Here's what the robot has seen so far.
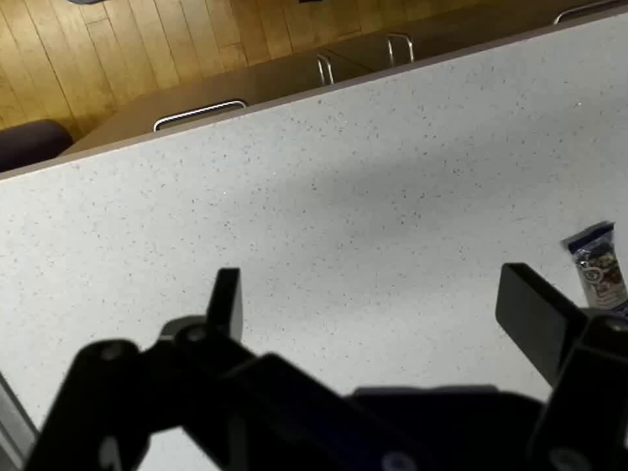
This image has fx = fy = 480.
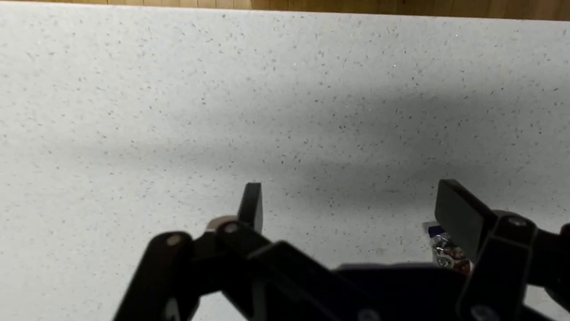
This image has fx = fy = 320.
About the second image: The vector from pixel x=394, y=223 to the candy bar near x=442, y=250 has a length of 5.6 centimeters.
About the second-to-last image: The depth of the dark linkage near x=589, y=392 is 8.7 centimeters.
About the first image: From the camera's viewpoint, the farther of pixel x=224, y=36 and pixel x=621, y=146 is pixel x=224, y=36.
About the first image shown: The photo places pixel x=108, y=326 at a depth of 46.2 centimeters.
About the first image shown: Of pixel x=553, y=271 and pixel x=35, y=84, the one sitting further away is pixel x=35, y=84.
